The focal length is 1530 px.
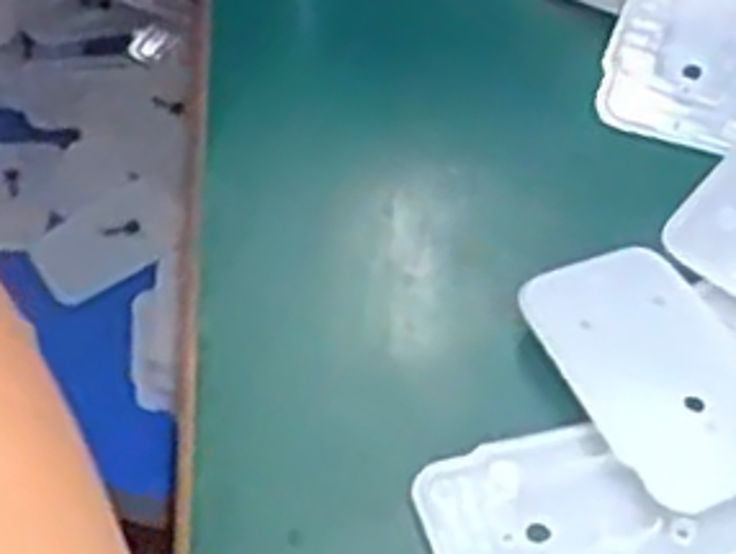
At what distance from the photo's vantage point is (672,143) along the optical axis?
0.400m

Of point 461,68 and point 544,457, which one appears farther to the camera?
point 461,68

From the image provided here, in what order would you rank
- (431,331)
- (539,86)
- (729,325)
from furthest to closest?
(431,331) > (539,86) > (729,325)

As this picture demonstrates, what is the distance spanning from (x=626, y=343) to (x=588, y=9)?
12.4cm

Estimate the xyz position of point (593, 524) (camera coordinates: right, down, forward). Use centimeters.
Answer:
(4.8, 5.2, 32.2)

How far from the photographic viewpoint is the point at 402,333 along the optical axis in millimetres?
472

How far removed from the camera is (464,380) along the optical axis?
1.515 feet

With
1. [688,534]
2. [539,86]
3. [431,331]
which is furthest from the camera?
[431,331]

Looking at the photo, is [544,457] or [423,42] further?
[423,42]

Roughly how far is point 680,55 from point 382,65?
0.283ft

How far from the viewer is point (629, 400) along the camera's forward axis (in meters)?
0.335

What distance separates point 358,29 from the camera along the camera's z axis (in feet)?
1.463

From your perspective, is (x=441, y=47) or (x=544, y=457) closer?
(x=544, y=457)

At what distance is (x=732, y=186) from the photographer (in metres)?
0.380

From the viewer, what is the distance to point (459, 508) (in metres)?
0.328

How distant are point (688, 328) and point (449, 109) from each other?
0.112 meters

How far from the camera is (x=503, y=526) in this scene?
32.4 centimetres

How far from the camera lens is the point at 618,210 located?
1.351 ft

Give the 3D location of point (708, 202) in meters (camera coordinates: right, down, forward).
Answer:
(0.085, -0.019, 0.377)

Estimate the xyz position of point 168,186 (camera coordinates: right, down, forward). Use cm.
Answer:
(-9.7, -4.4, 76.1)

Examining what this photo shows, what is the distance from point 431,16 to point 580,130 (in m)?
0.059
